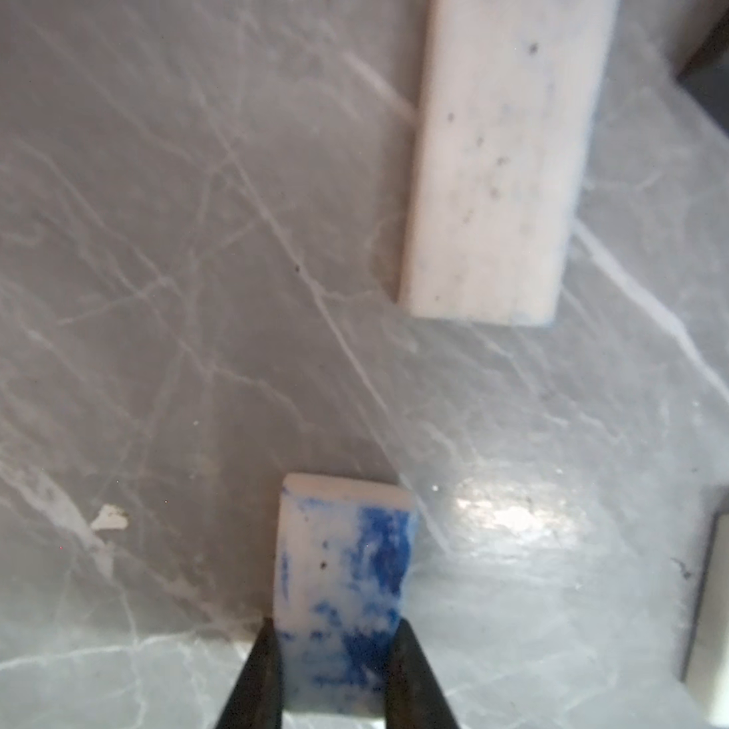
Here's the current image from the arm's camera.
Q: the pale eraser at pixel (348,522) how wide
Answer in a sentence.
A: The real width of the pale eraser at pixel (348,522) is roughly 24mm.
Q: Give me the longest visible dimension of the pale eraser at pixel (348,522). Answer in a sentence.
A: The physical length of the pale eraser at pixel (348,522) comes to roughly 44mm.
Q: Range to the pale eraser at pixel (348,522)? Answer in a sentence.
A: Seen from the camera, the pale eraser at pixel (348,522) lies at a depth of 81mm.
